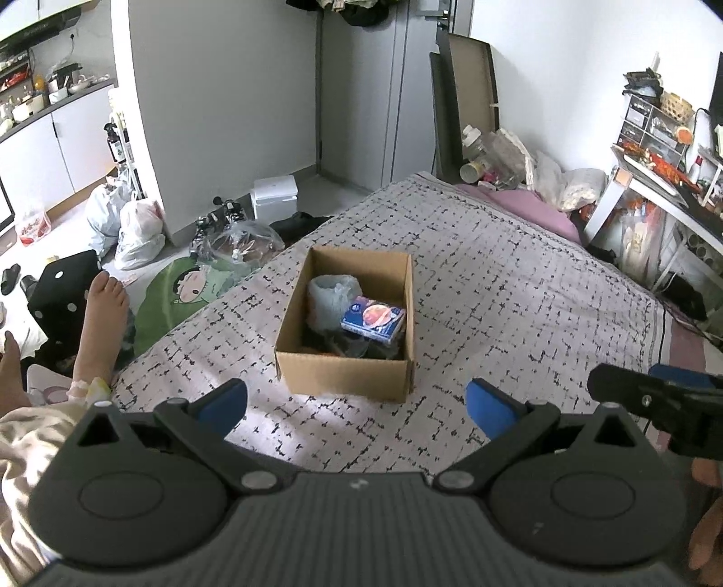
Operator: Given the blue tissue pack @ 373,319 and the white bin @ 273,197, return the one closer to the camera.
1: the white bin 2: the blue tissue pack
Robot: 2
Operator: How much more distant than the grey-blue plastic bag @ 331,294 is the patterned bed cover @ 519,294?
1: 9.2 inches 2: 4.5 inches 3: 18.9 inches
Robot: 2
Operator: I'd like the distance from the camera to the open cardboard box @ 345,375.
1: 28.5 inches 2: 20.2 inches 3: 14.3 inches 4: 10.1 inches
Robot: 3
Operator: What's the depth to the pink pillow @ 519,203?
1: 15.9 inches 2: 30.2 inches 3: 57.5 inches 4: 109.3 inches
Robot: 2
